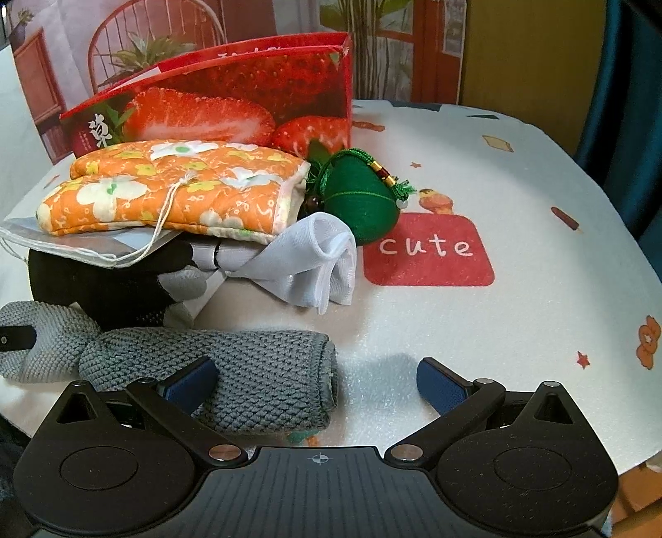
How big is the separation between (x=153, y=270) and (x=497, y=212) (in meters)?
0.284

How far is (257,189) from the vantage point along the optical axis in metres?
0.156

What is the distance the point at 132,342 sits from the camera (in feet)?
0.448

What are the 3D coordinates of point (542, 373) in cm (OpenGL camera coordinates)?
(13.6, -5.1, -14.8)

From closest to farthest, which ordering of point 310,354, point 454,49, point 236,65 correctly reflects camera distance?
point 310,354 < point 236,65 < point 454,49

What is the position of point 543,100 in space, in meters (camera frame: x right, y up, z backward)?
(0.529, 0.446, -0.484)

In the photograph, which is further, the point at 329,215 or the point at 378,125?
the point at 378,125

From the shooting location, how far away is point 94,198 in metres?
0.137

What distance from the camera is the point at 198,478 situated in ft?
0.156

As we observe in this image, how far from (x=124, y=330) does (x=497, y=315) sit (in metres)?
0.227

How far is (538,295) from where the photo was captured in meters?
0.187

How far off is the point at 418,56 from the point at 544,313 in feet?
2.087

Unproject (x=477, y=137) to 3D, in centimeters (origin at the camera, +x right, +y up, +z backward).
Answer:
(23.1, 22.3, -37.3)

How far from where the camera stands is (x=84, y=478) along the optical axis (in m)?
0.037

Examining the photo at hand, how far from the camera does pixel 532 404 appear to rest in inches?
2.53

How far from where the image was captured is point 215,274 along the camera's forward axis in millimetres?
196

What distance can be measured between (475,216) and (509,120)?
15.77 inches

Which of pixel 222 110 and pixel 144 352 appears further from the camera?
pixel 222 110

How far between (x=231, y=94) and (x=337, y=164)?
122mm

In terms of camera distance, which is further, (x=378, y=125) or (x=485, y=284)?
(x=378, y=125)

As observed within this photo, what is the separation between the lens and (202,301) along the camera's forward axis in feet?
0.615

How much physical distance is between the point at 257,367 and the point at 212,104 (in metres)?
0.222

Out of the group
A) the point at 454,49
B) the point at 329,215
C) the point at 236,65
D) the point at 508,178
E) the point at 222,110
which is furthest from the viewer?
the point at 454,49
